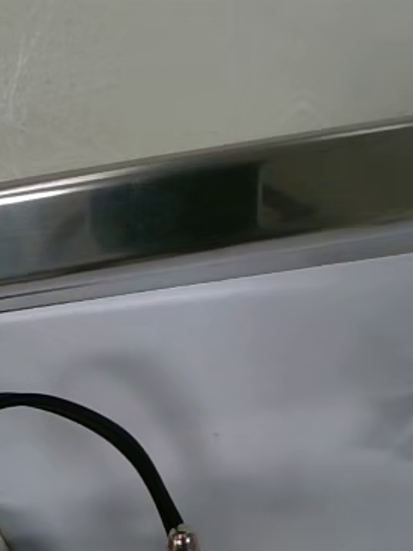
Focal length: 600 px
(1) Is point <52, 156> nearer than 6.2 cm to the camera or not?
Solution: no
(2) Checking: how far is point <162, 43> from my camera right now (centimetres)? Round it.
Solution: approximately 10 cm
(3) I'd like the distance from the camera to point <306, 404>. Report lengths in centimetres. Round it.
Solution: approximately 11 cm
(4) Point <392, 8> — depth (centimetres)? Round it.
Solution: approximately 10 cm
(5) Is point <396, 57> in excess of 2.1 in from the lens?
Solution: yes
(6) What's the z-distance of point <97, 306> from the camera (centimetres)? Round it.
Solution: approximately 10 cm
